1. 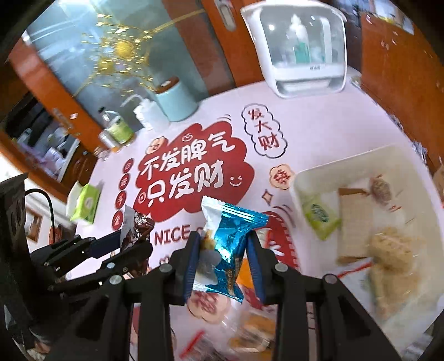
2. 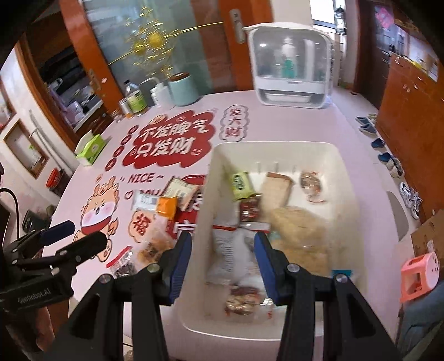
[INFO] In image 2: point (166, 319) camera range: 22.8 centimetres.
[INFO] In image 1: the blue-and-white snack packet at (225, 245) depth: 10.6 centimetres.
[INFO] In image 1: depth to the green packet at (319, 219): 23.5 centimetres.
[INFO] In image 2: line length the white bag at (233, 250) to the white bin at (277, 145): 20.3 centimetres.
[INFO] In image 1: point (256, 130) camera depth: 39.3 centimetres.
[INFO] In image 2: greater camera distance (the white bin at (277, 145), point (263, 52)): Point (263, 52).
